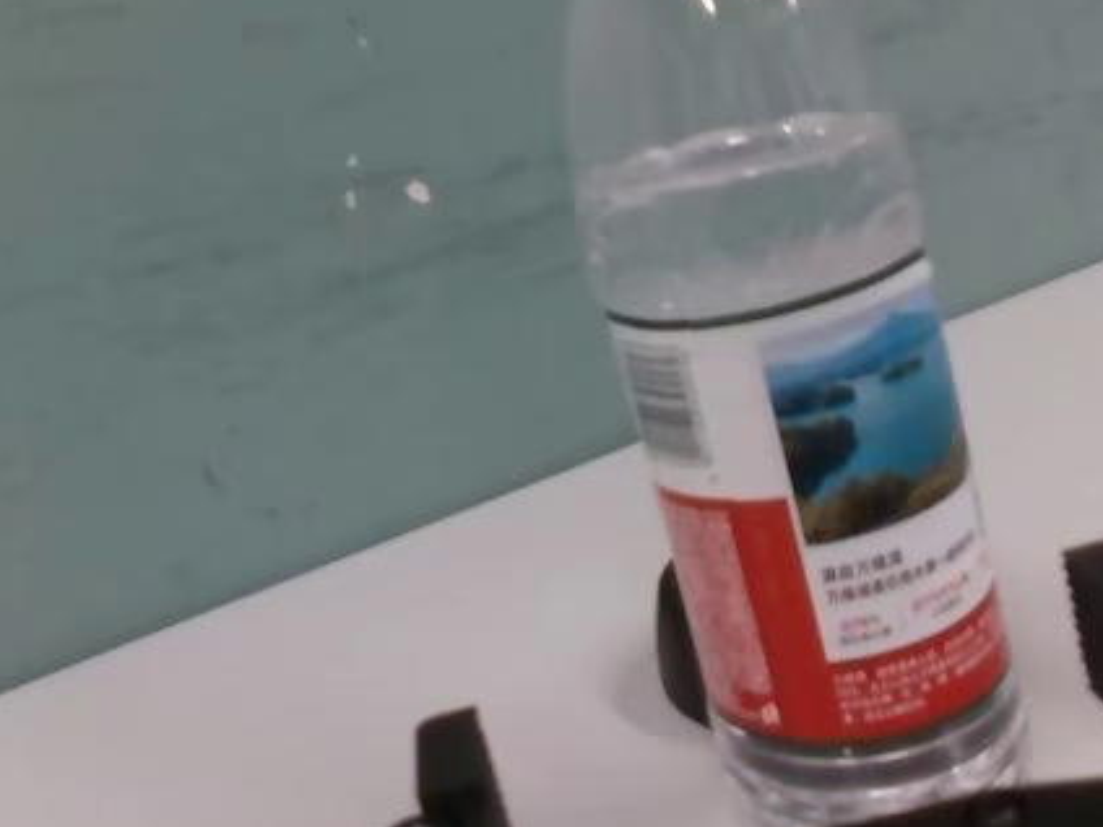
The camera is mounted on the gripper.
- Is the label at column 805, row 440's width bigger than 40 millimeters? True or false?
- true
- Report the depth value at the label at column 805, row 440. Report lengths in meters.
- Roughly 0.288 meters from the viewpoint.
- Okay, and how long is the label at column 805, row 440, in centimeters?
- 8.7 centimeters end to end.
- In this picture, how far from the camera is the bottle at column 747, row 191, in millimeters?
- The camera is 279 millimeters from the bottle at column 747, row 191.
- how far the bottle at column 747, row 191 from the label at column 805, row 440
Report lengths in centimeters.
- I'd say 4.7 centimeters.
